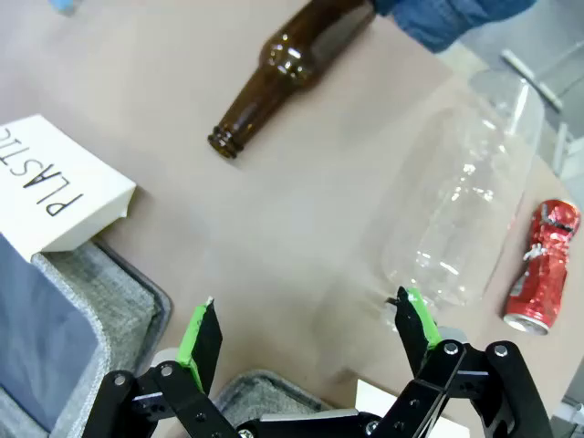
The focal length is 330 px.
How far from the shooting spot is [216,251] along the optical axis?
24.1cm

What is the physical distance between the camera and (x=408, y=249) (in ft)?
0.85

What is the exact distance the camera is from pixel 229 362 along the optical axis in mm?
230

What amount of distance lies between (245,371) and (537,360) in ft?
0.98

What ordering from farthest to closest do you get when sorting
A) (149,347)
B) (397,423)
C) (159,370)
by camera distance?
(149,347) → (159,370) → (397,423)

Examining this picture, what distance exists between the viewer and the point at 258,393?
22.5 cm

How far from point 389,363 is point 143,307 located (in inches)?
7.59

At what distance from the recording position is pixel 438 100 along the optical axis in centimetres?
28.3

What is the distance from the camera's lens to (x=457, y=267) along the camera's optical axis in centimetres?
25.1

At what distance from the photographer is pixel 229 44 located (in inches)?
10.49

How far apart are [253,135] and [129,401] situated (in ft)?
0.67

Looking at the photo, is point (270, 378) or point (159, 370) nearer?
point (159, 370)

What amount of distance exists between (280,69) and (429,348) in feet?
0.71

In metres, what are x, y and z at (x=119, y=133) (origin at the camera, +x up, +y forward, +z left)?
(0.077, 0.243, 0.148)

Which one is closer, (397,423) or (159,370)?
(397,423)

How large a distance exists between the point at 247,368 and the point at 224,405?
0.03m

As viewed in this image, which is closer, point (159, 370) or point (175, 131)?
point (159, 370)

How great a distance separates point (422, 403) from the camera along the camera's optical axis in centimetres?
7.3

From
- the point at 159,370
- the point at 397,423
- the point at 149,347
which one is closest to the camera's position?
the point at 397,423

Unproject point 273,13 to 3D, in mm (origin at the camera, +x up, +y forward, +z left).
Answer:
(205, 275, 22)

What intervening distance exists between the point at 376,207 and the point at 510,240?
0.15m

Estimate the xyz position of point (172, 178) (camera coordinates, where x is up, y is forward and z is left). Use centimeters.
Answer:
(3.7, 24.4, 9.7)

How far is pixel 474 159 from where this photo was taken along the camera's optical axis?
0.867 ft
